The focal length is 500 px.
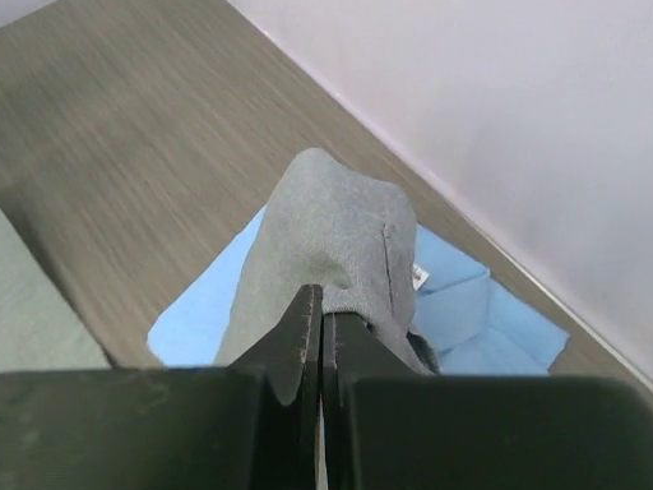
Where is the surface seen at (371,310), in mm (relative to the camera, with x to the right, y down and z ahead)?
(12, 17, 128)

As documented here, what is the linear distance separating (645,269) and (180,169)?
41.9 cm

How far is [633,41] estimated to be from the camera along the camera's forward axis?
9.90 inches

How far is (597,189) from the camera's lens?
1.087 ft

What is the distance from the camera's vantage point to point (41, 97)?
1.853 ft

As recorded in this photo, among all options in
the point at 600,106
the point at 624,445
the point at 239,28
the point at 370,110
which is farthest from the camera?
the point at 239,28

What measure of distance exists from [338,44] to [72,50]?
13.42 inches

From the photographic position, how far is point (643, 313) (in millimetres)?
368

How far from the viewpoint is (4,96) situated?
0.57m

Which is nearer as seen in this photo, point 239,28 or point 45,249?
point 45,249

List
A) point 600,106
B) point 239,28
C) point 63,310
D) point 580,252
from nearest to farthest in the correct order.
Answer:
point 600,106 → point 580,252 → point 63,310 → point 239,28

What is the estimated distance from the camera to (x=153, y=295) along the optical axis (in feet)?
1.48

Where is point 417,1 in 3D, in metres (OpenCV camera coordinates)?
(0.066, -0.177, 0.359)

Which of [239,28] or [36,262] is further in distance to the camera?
[239,28]

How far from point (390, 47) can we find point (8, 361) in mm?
422

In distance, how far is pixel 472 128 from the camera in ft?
1.30

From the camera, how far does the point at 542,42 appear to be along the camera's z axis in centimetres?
29.6

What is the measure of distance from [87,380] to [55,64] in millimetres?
669

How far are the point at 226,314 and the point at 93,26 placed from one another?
43.8 cm

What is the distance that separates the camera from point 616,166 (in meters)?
0.31

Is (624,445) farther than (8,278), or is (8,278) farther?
(8,278)

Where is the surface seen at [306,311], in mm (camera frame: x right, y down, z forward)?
(-5, 16, 119)

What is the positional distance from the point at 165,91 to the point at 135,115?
44 millimetres
